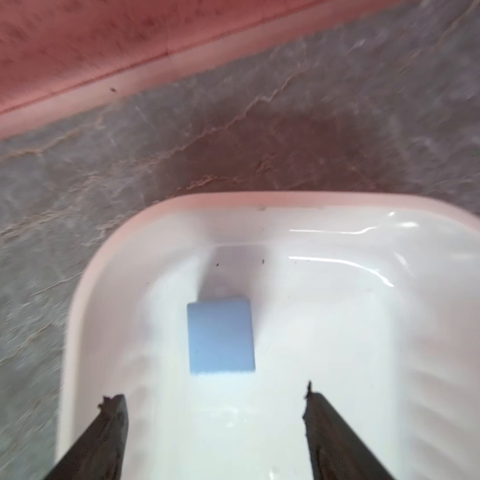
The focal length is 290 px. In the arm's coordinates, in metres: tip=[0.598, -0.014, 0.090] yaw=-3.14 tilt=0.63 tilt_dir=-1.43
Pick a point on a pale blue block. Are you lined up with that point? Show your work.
Pale blue block: at (219, 319)
Going straight down, the gripper lands at: (226, 369)
Offset right in the image ≈ -0.001 m
Offset up in the image ≈ 0.027 m
Image right, in the arm's axes = (cos(yaw), sin(yaw)) = (cos(-3.14), sin(-3.14)) = (-1.000, -0.002)
Image up, in the arm's axes = (-sin(yaw), cos(yaw)) = (0.002, -1.000)
Move = offset right * image right + offset up * image up = -0.001 * (-1.000, -0.002) + 0.027 * (0.002, -1.000) = (0.001, -0.027) m
Goal = tip + move = (0.598, -0.014) + (0.001, -0.027) = (0.599, -0.041) m
Length of the move = sqrt(0.001^2 + (-0.027)^2) = 0.027 m
Lined up (within 0.02 m)? 0.027 >= 0.02, so no
